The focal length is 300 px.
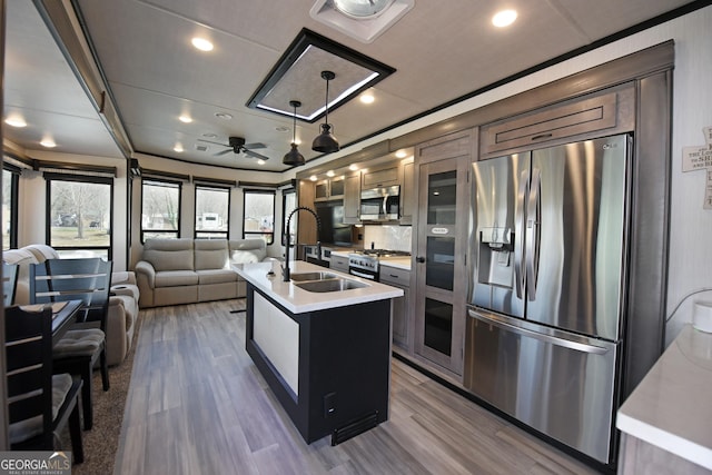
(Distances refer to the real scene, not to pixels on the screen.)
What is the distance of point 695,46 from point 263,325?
3365 mm

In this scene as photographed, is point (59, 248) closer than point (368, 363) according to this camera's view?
No

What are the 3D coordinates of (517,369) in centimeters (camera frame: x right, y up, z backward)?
(114, -93, -213)

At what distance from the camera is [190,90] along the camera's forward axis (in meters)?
2.85

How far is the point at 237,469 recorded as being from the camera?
1719 mm

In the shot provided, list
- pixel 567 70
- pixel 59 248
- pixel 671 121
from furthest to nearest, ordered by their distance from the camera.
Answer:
pixel 59 248 > pixel 567 70 > pixel 671 121

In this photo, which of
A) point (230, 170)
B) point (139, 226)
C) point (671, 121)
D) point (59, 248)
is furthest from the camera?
point (230, 170)

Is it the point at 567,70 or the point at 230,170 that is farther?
the point at 230,170

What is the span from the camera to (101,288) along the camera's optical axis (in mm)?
2438

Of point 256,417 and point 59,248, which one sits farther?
point 59,248

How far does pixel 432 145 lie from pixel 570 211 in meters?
1.43

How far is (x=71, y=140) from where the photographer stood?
11.8 feet

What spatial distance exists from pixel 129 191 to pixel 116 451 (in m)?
4.13

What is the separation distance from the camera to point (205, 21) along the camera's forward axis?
1867mm

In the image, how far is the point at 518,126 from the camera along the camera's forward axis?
7.35 ft

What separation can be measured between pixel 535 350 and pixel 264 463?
1.85 meters

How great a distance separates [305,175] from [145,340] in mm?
3515

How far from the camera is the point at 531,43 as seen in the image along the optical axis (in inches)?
77.2

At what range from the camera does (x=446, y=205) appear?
2855 mm

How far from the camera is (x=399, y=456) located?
1.86 m

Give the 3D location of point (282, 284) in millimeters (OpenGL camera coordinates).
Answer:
(-545, -344, -2232)

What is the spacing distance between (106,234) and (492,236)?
5358 millimetres

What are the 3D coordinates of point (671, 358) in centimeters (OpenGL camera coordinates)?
(114, -44, -110)
